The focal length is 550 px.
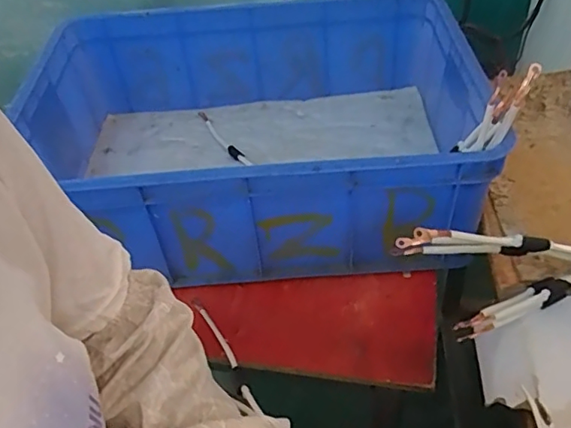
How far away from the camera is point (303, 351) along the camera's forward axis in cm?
66.3

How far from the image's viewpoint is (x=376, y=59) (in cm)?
92.0

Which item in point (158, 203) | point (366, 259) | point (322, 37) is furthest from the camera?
point (322, 37)

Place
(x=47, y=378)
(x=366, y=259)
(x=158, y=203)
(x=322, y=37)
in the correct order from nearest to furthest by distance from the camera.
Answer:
(x=47, y=378)
(x=158, y=203)
(x=366, y=259)
(x=322, y=37)

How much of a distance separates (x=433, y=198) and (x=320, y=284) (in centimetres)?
18.7

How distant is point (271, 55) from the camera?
0.951 metres

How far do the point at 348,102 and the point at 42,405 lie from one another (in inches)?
31.91

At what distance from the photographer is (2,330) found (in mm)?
245

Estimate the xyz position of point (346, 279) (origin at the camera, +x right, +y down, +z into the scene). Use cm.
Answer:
(8.0, 8.5, 71.5)

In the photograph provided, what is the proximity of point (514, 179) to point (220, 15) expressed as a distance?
53.7cm

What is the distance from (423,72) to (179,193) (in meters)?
0.487

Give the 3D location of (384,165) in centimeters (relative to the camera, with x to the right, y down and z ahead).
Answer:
(10.8, -5.3, 59.7)

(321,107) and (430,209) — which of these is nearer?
(430,209)

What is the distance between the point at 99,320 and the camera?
0.386 meters

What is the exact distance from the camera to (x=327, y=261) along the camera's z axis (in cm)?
72.4

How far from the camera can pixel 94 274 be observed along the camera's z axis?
37.5 cm

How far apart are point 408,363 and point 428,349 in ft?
0.107

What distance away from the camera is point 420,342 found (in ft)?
2.133

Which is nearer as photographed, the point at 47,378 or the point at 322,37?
the point at 47,378

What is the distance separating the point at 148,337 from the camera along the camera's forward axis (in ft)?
1.287

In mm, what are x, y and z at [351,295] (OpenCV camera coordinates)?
(85, 105, 707)

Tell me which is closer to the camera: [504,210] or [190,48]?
[504,210]

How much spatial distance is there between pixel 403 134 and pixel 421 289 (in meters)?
0.322
